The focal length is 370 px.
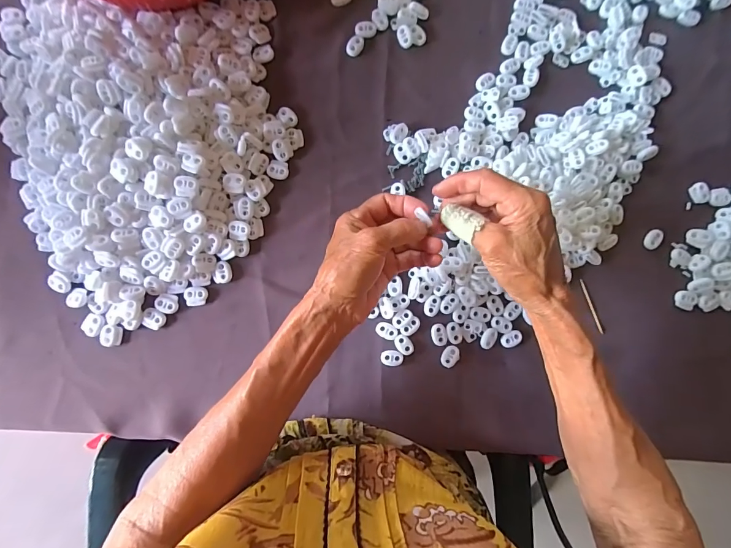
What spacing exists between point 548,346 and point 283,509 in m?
0.23

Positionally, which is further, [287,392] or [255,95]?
[255,95]

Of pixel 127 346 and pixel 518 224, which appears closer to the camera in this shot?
pixel 518 224

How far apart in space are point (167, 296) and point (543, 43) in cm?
47.3

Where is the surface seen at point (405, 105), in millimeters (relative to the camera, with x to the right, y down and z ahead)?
(43, -179, 393)

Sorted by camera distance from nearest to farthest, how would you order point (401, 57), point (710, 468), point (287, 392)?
1. point (287, 392)
2. point (401, 57)
3. point (710, 468)

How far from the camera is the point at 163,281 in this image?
363 mm

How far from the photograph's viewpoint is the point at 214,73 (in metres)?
0.36

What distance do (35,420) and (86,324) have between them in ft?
0.34

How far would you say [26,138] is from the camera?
35.0 centimetres

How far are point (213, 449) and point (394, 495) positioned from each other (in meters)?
0.14

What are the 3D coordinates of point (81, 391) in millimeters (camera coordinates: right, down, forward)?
(-276, 115, 359)

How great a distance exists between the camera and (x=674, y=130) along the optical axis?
16.01 inches

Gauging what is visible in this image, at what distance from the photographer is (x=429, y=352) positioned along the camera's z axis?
14.95 inches

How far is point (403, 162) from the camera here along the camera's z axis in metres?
0.39

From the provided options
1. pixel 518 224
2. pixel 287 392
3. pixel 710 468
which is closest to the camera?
pixel 518 224

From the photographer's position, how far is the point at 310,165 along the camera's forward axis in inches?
15.13

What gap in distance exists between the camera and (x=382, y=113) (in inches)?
15.44

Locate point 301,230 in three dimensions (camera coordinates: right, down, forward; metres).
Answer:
(-0.066, -0.045, 0.382)

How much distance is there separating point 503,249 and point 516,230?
16mm

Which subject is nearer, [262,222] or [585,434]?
[585,434]

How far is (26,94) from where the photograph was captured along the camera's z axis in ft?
1.15

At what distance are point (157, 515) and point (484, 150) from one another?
1.362 ft
